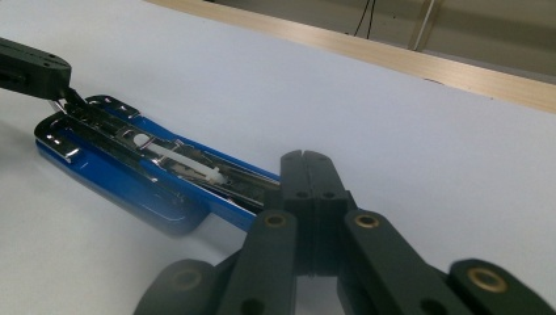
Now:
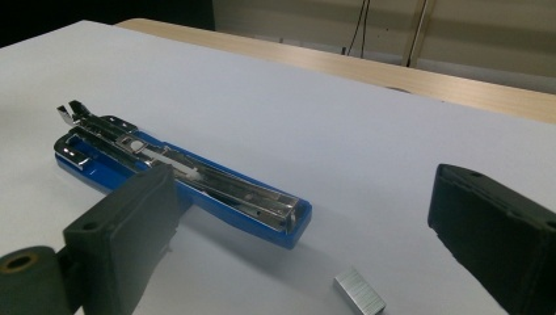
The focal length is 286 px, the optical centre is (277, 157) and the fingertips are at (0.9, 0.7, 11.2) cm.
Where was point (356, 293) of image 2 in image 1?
out of view
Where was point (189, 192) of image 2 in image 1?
[208, 198]
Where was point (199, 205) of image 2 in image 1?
[220, 214]
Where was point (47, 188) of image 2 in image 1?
[27, 181]
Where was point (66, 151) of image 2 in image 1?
[49, 138]
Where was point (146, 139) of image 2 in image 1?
[151, 131]
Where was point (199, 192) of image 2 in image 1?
[223, 199]
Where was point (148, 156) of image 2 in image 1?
[156, 153]
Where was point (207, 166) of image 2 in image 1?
[232, 165]
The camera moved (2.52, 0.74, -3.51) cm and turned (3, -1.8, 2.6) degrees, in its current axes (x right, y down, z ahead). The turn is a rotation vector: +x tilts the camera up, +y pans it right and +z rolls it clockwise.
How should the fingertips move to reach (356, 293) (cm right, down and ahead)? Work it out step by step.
Same point in image 1: out of view, so can't triangulate
Estimated depth ≈ 14.3 cm
Right of the camera = (x - centre x) · depth / focal length = (356 - 277) · 14.3 / 286 = 4.0 cm
Down from the camera = (y - centre y) · depth / focal length = (293 - 157) · 14.3 / 286 = 6.8 cm
From the fingertips = (right, down, depth) - fingertips = (4.0, 6.8, 14.3) - (0.9, 0.7, 11.2) = (3.1, 6.1, 3.1) cm
Between the fingers? no
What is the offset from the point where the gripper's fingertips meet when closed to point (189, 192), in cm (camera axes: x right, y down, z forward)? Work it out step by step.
Same point in image 1: (208, 198)
Lens distortion: small
Corrected for the turn = (208, 198) rotated by (-3, 1.8, -2.6) degrees = (219, 216)
Disparity in x = 219 - 189 = 30 px
Pixels from centre = 219 - 277 = -58 px
Depth = (focal length · move right - pixels from centre · move ahead) / disparity = (286 · 2.52 - (-58) · (-3.51)) / 30 = (720.72 - 203.58) / 30 = 517.14 / 30 = 17.2 cm
Right of the camera = (x - centre x) · depth / focal length = (189 - 277) · 17.2 / 286 = -5.3 cm
Down from the camera = (y - centre y) · depth / focal length = (192 - 157) · 17.2 / 286 = 2.1 cm
From the fingertips = (right, down, depth) - fingertips = (-5.3, 2.1, 17.2) - (0.9, 0.7, 11.2) = (-6.2, 1.4, 6.0) cm
Between the fingers? no
